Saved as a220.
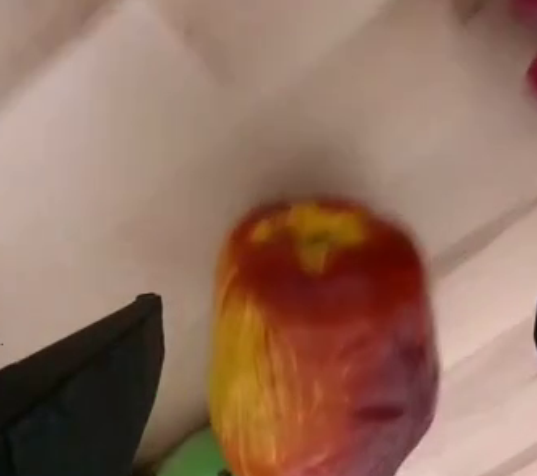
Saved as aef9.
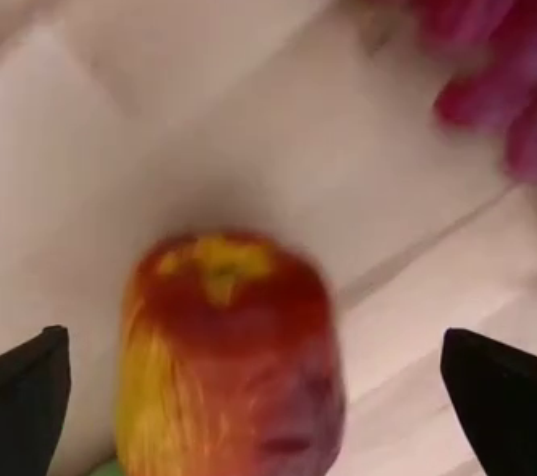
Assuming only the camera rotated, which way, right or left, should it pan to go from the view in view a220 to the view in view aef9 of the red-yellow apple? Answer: right
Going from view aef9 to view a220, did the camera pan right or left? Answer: left
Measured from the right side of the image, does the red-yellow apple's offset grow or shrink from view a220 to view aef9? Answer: grow
